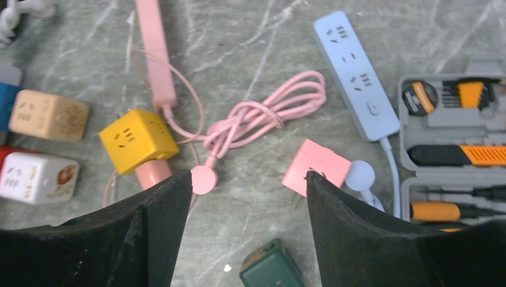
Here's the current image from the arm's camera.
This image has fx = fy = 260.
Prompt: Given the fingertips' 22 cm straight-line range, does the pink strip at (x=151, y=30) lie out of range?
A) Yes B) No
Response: A

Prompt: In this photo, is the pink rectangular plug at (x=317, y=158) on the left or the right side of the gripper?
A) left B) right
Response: B

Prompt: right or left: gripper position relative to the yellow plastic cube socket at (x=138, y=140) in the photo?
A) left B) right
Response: B

